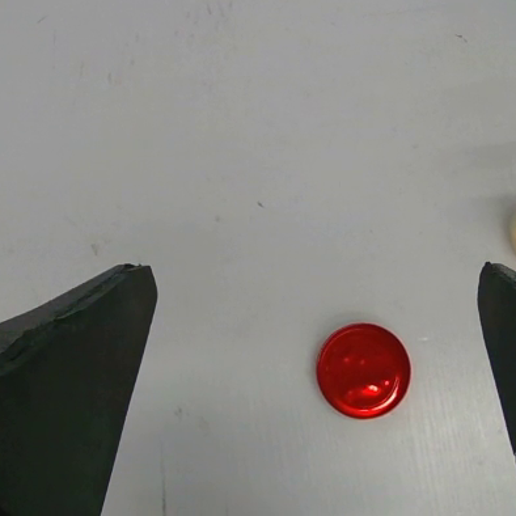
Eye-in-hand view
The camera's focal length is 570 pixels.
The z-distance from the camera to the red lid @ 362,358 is 39.3 centimetres.
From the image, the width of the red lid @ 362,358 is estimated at 6.3 centimetres.
